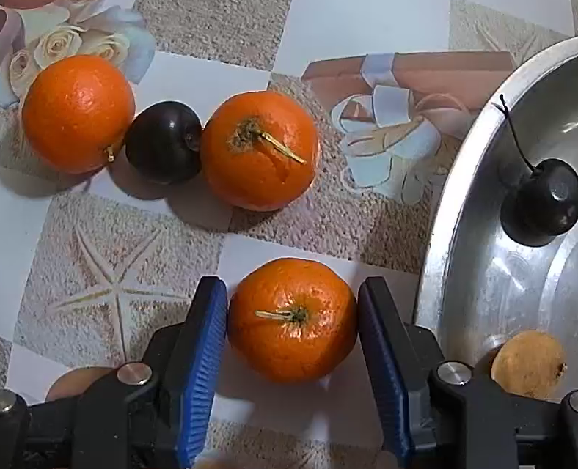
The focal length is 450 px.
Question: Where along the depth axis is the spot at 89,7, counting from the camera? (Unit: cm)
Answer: Maybe 16.6 centimeters.

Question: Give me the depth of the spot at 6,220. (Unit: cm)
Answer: It's about 14.9 centimeters away.

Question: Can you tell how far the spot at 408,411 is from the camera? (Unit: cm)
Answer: Roughly 7.7 centimeters from the viewpoint.

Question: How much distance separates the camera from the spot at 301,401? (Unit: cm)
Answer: Approximately 14.3 centimeters.

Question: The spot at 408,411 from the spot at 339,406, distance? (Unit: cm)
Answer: Around 7.1 centimeters, point to point.

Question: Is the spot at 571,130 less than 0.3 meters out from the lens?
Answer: yes

